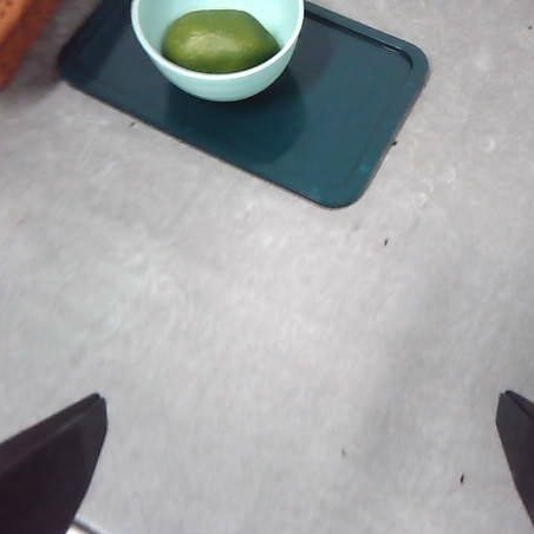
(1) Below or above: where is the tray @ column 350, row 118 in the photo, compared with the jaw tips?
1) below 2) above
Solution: 2) above
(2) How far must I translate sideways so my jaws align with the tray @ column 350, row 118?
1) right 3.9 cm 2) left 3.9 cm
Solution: 1) right 3.9 cm
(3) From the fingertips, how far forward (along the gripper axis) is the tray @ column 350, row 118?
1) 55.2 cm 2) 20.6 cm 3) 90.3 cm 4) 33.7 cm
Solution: 4) 33.7 cm
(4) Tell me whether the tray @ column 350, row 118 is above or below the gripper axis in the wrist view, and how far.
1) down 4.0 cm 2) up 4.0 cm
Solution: 2) up 4.0 cm
